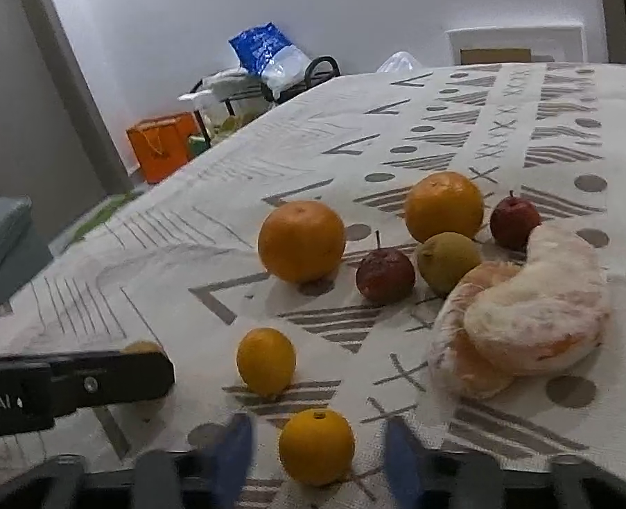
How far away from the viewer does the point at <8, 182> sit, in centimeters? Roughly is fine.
About 226 cm
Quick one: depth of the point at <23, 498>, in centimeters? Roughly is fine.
About 7 cm
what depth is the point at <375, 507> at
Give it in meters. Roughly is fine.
About 0.14 m
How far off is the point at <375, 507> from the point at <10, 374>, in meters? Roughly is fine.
About 0.11 m
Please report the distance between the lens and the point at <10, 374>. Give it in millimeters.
About 119 mm
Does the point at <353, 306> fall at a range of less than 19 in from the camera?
Yes
